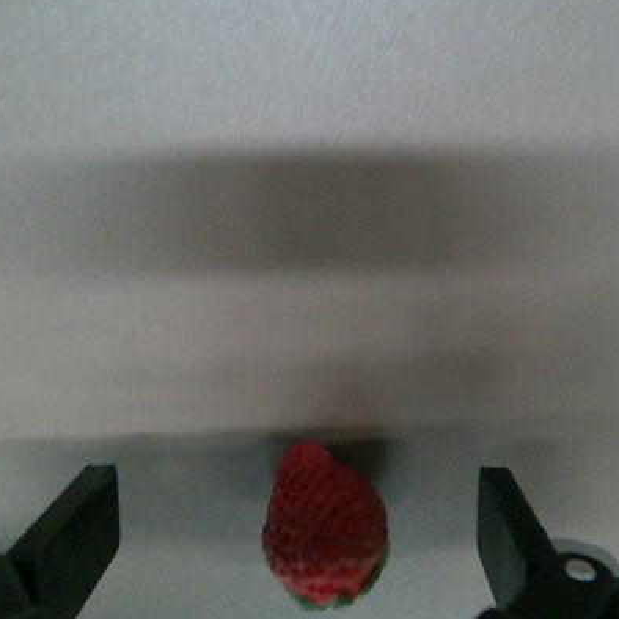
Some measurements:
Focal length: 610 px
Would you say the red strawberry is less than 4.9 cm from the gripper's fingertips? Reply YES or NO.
YES
